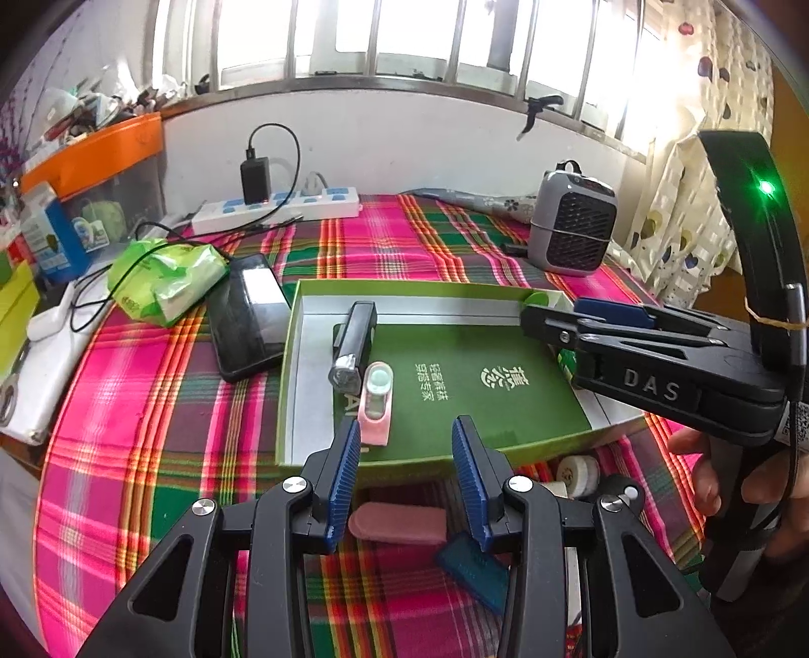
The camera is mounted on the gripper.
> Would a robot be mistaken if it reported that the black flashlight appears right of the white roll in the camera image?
Yes
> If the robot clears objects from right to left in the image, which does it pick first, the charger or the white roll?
The white roll
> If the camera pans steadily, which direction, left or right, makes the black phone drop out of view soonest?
Right
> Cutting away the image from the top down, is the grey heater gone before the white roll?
Yes
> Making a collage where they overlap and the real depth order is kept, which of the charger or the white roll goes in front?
The white roll
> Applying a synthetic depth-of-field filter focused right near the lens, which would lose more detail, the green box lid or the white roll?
The green box lid
